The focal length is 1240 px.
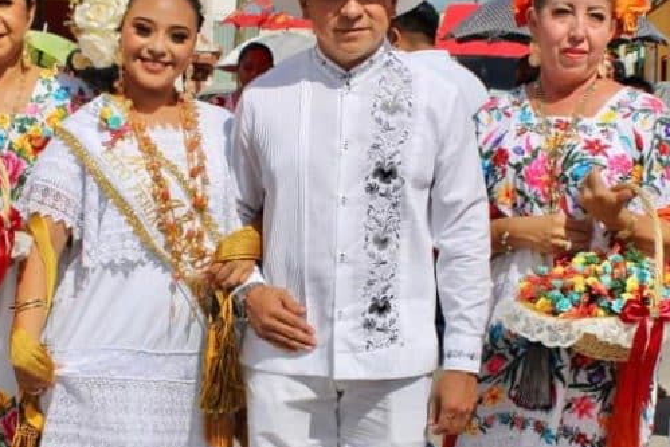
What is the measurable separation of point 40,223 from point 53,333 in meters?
0.33

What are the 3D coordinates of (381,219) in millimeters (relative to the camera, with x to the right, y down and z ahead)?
(124, -10, 3306)

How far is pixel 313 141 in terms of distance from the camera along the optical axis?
3.32m

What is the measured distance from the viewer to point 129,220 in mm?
3481

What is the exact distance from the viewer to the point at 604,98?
3655 mm

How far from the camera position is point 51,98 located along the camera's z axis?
12.6 ft

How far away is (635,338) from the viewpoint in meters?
3.26

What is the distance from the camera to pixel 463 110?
3.40 metres

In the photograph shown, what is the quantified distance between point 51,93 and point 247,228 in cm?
88

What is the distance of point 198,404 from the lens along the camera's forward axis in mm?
3517

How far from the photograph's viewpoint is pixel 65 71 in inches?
162

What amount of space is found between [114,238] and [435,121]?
3.13ft

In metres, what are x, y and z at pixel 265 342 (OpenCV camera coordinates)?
(-0.19, 0.32, 3.34)

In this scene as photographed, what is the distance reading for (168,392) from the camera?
3514mm

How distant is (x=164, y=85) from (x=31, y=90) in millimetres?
530

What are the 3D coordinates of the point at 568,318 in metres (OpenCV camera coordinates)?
(0.61, 0.25, 3.25)

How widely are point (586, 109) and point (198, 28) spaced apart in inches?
45.5

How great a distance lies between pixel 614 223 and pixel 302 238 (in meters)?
0.86
